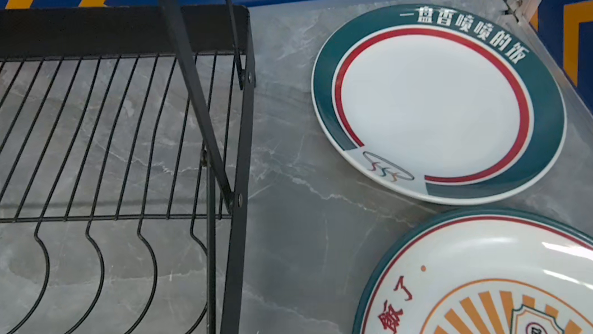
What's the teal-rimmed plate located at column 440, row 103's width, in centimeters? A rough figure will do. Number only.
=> 20
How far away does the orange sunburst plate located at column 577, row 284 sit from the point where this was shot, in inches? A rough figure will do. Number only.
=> 9
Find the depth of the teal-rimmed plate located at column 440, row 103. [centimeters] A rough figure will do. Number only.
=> 33
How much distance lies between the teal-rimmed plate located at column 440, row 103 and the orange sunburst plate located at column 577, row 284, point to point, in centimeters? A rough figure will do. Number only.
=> 16
